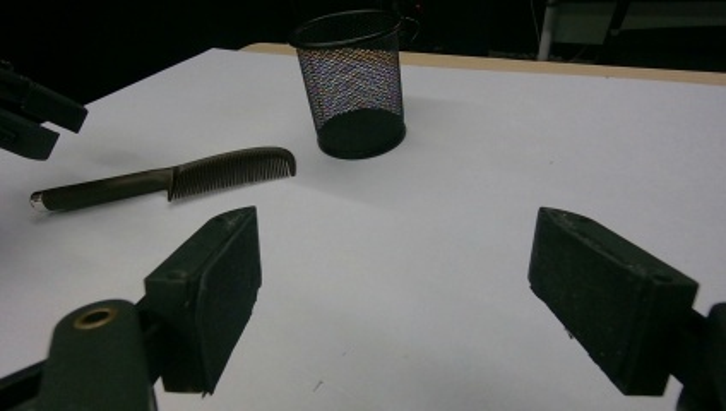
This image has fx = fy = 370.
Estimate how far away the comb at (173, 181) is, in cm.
31.4
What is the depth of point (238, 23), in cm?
153.4
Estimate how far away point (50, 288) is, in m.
0.250
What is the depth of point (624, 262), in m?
0.067
